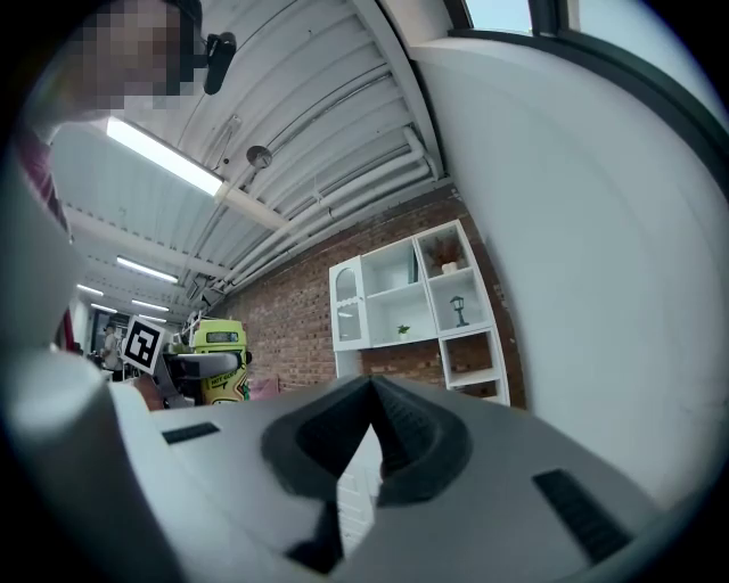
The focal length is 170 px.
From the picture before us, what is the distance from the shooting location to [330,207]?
1634 mm

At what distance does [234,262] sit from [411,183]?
10.952 feet

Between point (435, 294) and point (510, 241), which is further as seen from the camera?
point (435, 294)

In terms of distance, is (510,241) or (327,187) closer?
(510,241)

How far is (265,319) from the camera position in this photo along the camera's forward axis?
2267 millimetres

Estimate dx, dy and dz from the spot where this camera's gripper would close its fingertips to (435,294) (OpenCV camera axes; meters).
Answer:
(0.430, -0.021, 0.952)

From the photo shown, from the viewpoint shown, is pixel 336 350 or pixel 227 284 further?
pixel 227 284

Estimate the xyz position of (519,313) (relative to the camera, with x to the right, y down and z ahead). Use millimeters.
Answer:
(863, 140, 799)

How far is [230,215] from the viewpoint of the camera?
6.076ft

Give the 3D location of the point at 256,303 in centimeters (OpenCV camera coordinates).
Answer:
(-182.9, 23.0, 251.7)

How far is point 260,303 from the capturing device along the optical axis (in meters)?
2.458

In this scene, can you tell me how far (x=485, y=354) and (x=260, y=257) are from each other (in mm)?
2891

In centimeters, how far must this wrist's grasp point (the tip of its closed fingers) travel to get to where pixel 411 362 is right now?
124.0

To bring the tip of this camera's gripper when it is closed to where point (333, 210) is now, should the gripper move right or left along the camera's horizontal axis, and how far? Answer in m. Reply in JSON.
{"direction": "left", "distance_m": 0.356}

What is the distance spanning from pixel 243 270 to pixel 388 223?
2.473 meters

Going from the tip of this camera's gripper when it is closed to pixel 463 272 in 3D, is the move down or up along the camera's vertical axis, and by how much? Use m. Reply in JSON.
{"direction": "up", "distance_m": 0.148}

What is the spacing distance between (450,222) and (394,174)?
2.477ft

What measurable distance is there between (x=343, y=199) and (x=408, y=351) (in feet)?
4.893

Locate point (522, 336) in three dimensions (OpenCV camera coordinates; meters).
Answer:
(0.897, 0.277, 0.798)

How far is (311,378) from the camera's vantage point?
5.266 feet

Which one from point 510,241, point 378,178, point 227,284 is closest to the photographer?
point 510,241

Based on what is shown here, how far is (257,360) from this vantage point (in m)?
2.156

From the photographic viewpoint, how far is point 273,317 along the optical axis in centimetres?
217.5

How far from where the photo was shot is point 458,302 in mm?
934

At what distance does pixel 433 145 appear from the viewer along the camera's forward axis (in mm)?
1193

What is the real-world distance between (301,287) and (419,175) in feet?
5.699

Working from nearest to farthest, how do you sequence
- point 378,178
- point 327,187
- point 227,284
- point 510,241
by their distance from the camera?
point 510,241 → point 378,178 → point 327,187 → point 227,284
